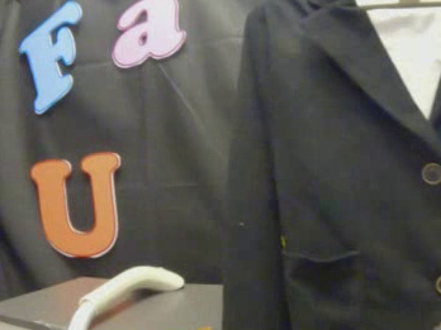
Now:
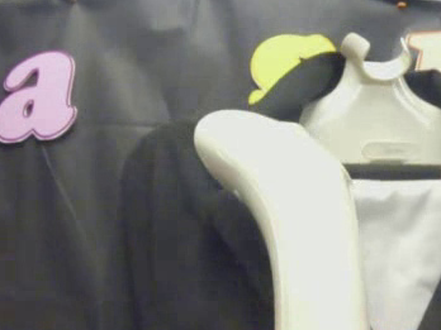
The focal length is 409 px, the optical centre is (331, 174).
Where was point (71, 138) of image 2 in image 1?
[183, 54]
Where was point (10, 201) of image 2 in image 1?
[135, 113]
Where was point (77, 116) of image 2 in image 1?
[186, 37]
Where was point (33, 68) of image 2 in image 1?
[141, 10]
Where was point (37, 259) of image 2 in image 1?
[162, 153]
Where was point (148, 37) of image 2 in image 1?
out of view
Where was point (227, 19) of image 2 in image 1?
out of view
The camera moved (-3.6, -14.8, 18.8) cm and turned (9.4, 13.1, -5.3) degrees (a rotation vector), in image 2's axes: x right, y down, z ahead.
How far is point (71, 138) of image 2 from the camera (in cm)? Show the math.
Same point in image 1: (183, 54)
Lens distortion: too large to triangulate
Depth by eye ~ 65.9 cm
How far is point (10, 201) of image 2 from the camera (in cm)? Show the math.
Same point in image 1: (135, 113)
Lens distortion: too large to triangulate
Depth by eye ~ 61.0 cm
